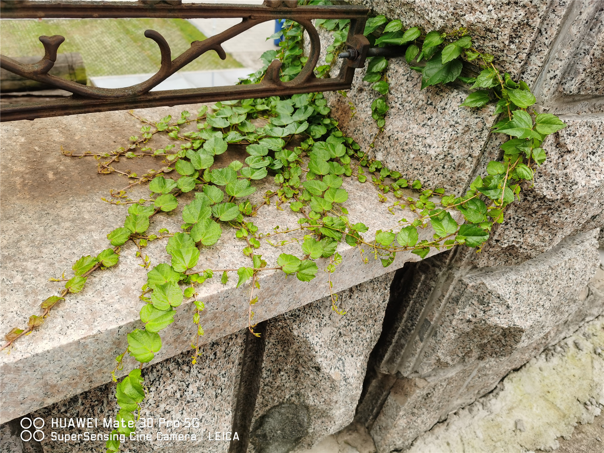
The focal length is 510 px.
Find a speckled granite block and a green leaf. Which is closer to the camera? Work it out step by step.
Speckled granite block: pixel (418, 128), depth ≈ 95.1 cm
Green leaf: pixel (518, 125), depth ≈ 81.3 cm
Depths: 81.3 < 95.1
Answer: green leaf
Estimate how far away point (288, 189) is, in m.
0.94
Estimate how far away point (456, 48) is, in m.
0.84
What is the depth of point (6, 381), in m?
0.64
